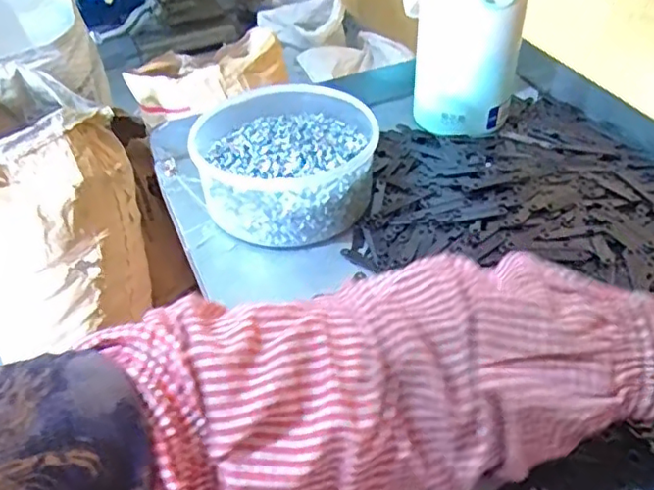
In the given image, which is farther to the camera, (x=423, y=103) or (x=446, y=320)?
(x=423, y=103)

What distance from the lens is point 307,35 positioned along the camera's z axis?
7.053ft

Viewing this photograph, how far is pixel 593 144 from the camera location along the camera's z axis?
0.560 m

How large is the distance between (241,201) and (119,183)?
32.07 inches

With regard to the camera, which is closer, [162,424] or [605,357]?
[162,424]

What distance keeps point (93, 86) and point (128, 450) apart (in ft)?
4.859

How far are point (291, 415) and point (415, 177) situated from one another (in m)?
0.323

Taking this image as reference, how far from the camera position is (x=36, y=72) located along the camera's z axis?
140.3 centimetres

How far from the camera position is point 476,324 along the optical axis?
27.6 cm

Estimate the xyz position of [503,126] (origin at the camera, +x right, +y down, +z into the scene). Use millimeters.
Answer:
(167, -112, 601)

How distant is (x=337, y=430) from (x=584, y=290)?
0.137 metres

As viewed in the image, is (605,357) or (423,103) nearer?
(605,357)

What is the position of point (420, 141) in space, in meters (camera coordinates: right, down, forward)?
(0.087, -0.097, 0.593)

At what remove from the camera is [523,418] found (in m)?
0.266

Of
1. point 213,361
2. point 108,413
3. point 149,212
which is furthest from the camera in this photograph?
point 149,212

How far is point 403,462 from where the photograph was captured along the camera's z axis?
0.274m

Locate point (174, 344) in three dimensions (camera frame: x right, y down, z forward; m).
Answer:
(-0.065, 0.042, 0.265)

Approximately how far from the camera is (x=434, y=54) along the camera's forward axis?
1.880 ft

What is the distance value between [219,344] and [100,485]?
70 millimetres

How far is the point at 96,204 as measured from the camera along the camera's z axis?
117.2 cm

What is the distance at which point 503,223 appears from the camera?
1.556 feet

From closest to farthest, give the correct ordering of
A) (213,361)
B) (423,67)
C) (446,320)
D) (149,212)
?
(213,361)
(446,320)
(423,67)
(149,212)

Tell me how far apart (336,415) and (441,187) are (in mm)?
302
